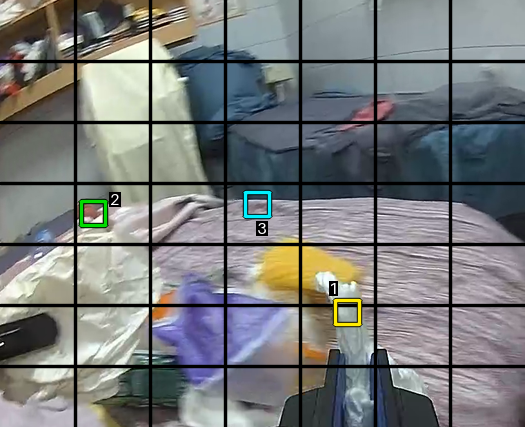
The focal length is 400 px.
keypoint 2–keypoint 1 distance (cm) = 117.9
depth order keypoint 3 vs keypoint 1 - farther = keypoint 3
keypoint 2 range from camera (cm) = 115.7
